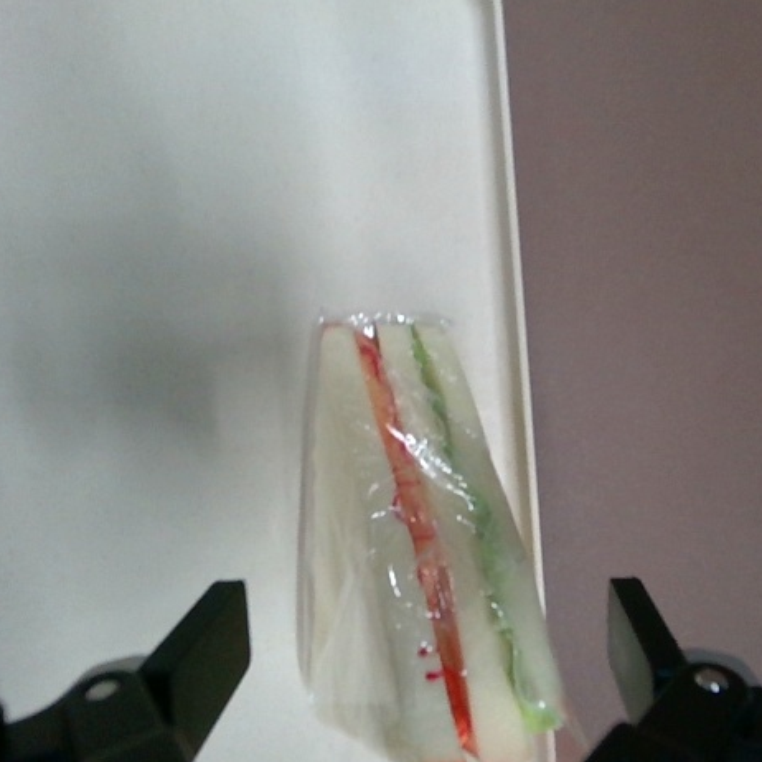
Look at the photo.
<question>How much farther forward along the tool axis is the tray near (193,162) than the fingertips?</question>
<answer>Around 8.8 cm.</answer>
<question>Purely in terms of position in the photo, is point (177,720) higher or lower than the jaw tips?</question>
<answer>Lower.</answer>
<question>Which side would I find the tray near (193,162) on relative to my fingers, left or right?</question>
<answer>Left.</answer>
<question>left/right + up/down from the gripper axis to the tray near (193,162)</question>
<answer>Left by 9.2 cm, up by 11.7 cm.</answer>
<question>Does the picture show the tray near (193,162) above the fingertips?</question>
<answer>Yes.</answer>
